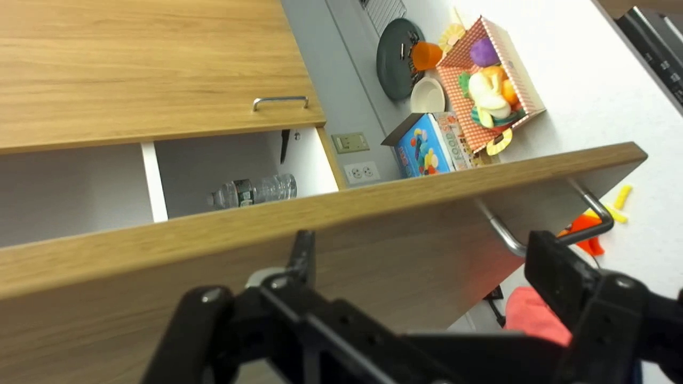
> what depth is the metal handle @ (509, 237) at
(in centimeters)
Maybe 24.8 centimeters.
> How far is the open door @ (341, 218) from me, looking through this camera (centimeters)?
The open door @ (341, 218) sits about 18.0 centimeters away.
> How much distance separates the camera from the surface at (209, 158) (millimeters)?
The camera is 925 millimeters from the surface at (209, 158).
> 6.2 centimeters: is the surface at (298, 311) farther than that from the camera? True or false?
true
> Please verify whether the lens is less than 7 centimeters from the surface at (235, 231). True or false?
false
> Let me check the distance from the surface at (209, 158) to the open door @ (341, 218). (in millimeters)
I'd say 813 millimeters.
